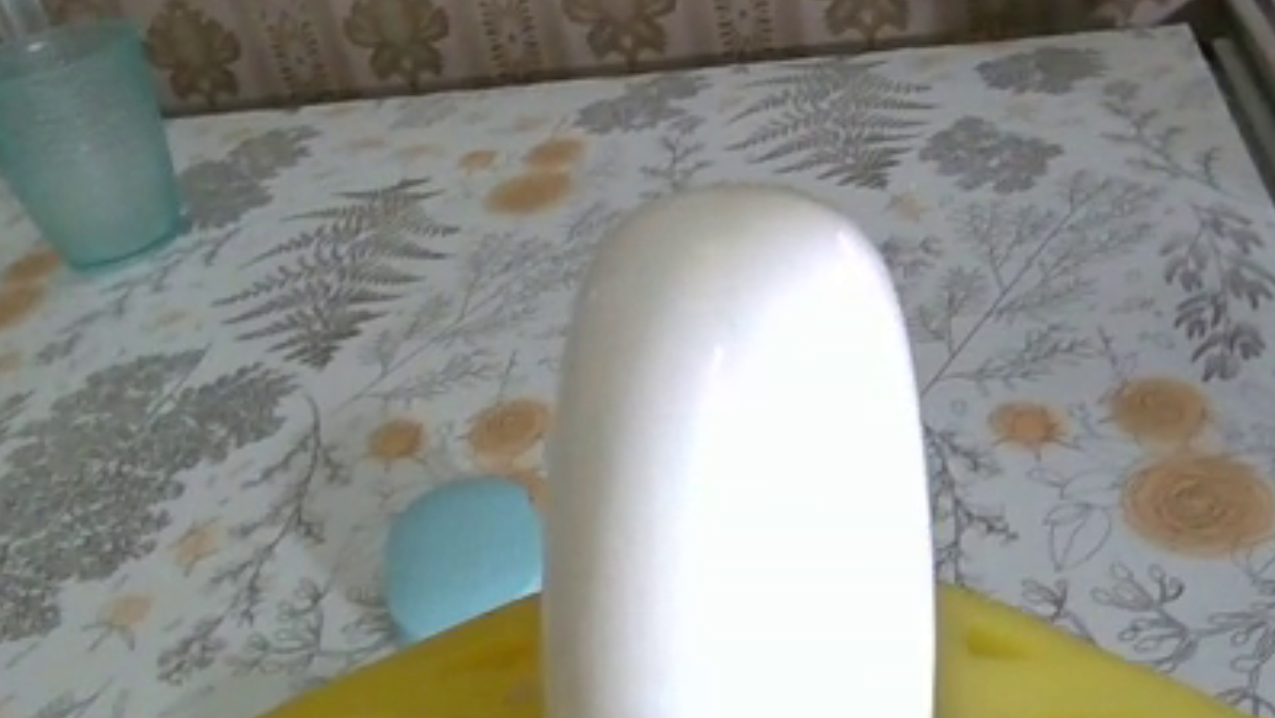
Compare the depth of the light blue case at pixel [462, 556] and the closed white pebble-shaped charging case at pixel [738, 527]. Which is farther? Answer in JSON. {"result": "light blue case"}
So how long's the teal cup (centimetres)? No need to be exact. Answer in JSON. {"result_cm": 11}
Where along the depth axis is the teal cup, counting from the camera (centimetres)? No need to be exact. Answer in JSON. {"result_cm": 54}
